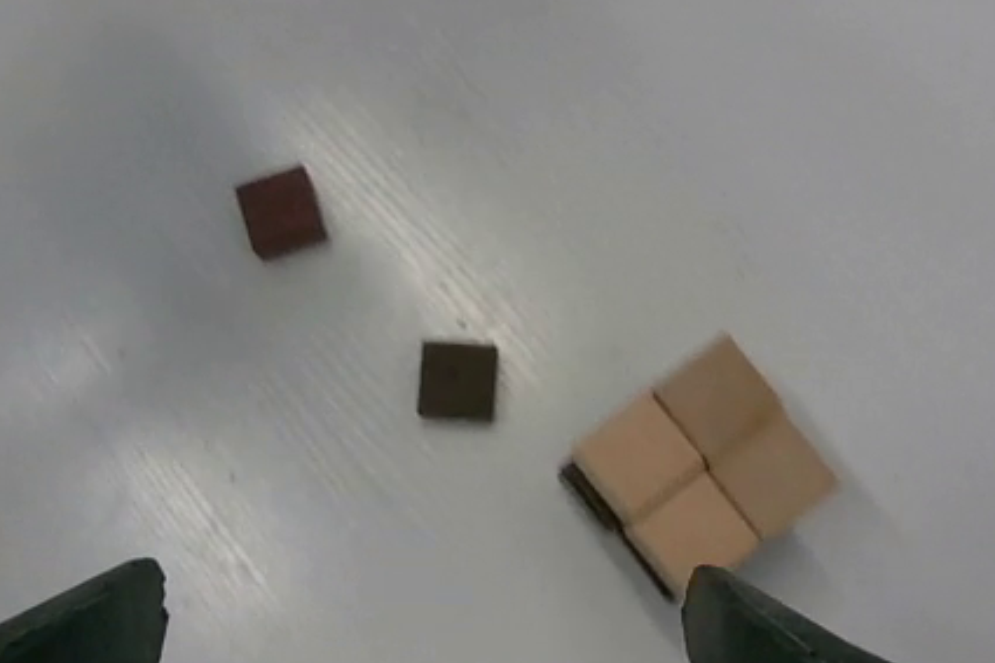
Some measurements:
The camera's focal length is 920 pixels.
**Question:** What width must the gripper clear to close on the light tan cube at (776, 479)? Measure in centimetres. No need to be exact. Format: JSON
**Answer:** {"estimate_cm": 3}

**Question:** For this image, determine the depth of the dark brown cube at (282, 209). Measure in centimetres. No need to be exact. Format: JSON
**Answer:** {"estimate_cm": 37}

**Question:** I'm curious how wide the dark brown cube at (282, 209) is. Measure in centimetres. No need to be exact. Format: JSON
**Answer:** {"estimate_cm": 3}

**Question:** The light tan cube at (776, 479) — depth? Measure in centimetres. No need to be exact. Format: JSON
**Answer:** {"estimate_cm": 29}

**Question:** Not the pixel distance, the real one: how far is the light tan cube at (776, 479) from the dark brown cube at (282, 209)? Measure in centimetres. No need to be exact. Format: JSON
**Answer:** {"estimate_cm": 22}

